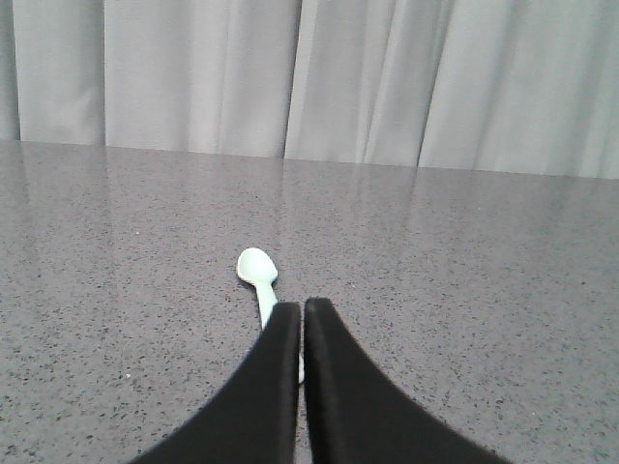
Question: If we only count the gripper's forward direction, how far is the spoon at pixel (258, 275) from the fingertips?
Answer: 23 cm ahead.

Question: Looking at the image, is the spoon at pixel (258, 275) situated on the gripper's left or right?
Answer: Left, I think.

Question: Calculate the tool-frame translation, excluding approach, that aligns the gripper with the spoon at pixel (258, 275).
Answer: Move the gripper 3 cm to the left and 11 cm down.

